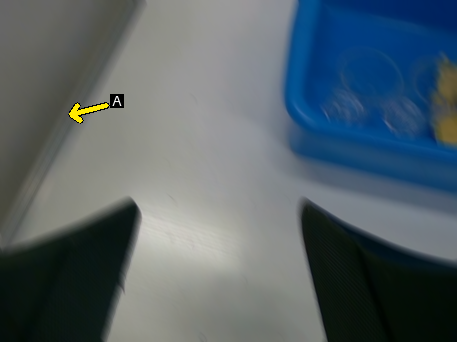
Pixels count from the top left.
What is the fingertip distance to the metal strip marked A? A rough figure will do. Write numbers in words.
Three hundred ninety-nine millimetres.
